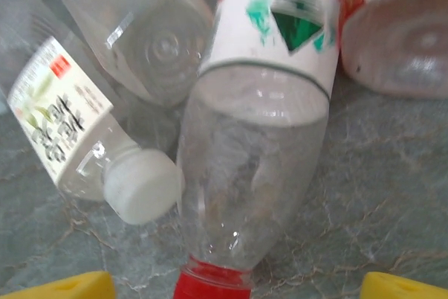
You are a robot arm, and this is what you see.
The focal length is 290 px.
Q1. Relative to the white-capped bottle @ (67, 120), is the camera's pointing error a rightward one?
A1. Yes

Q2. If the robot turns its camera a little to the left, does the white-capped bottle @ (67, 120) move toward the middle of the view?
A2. Yes

